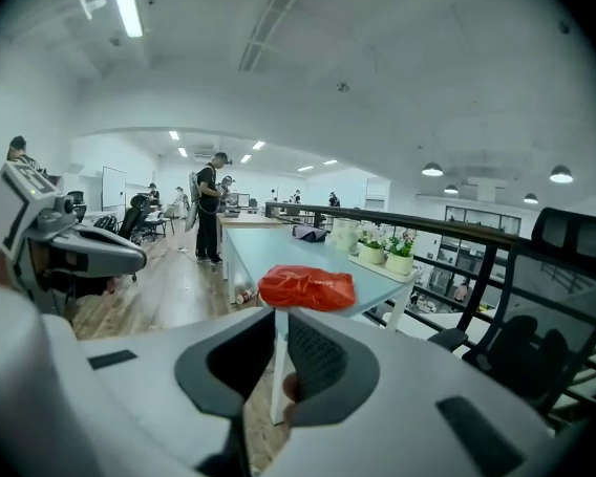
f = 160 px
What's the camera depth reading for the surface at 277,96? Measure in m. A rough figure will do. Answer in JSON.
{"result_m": 2.2}

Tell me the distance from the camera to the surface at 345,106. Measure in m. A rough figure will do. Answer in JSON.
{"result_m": 2.7}

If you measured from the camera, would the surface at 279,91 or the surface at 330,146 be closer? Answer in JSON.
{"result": "surface at 279,91"}

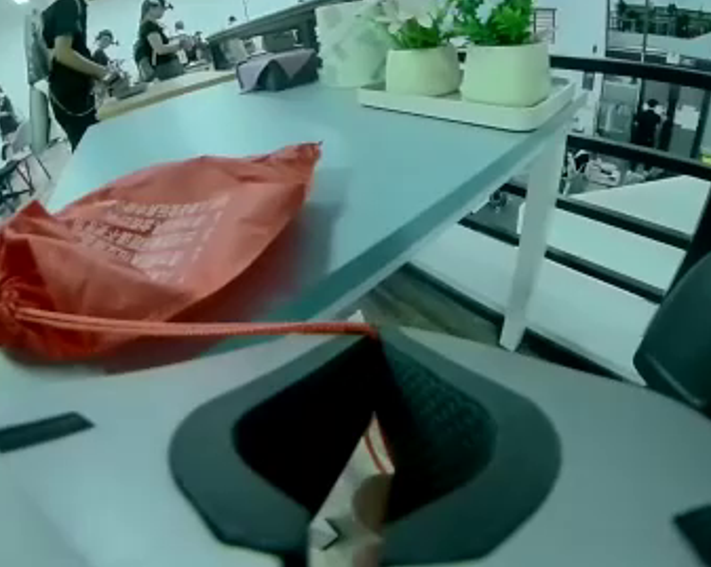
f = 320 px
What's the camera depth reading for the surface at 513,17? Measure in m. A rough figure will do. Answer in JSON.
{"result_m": 0.2}

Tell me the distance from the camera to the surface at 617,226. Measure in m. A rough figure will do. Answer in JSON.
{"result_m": 0.6}

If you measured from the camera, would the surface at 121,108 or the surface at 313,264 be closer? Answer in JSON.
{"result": "surface at 313,264"}

